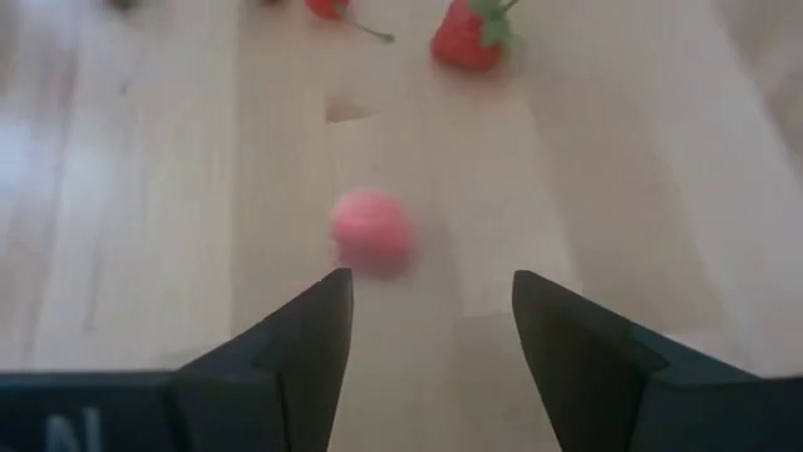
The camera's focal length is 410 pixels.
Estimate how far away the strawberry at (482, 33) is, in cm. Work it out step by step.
Actual span ≈ 3.2 cm
Edges: (441, 26), (509, 38)
Span in the image = sqrt((509 - 441)^2 + (38 - 26)^2) = 69 px
Depth = focal length * actual span / span in the image = 410 * 3.2 / 69 = 19.0 cm
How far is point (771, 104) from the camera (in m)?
0.171
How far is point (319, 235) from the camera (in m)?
0.176
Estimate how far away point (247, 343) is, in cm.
6.4
